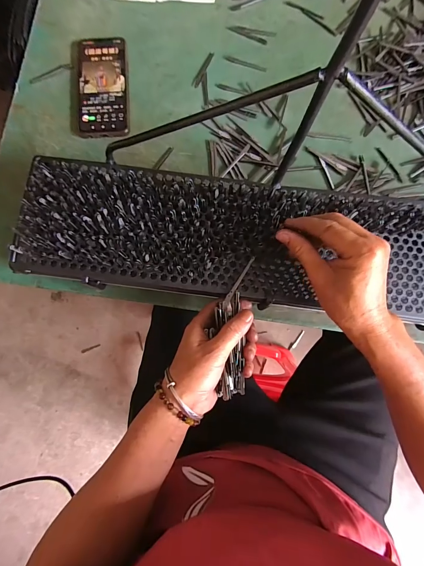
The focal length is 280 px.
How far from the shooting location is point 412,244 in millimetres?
336

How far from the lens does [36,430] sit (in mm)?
958

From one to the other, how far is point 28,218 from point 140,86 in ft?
0.901

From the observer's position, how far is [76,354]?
38.60 inches

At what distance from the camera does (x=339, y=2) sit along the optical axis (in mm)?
466

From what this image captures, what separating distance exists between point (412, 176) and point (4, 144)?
1.987 ft

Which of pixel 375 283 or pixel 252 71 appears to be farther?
pixel 252 71

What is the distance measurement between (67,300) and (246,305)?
2.870 feet

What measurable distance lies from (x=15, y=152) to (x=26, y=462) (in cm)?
100.4

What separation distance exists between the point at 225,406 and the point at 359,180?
1.328 feet

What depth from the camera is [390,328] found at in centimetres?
25.4

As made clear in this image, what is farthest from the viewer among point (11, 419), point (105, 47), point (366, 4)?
point (11, 419)

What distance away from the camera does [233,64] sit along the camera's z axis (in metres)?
0.450

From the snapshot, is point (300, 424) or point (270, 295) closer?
point (270, 295)

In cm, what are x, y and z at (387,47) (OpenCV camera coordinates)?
(27.5, -36.9, 44.4)

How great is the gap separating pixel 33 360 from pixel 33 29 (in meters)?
0.919

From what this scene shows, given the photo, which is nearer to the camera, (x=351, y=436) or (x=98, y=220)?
(x=98, y=220)

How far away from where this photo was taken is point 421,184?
418 mm

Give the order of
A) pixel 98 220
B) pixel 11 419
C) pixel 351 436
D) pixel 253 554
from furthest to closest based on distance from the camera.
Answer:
pixel 11 419 → pixel 351 436 → pixel 98 220 → pixel 253 554

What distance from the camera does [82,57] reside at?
43.8cm

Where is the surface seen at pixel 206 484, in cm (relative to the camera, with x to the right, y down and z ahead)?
(-0.6, 22.4, 31.6)

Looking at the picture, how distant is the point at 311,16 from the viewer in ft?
1.516

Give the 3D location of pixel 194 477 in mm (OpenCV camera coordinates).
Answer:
(-20, 221, 323)
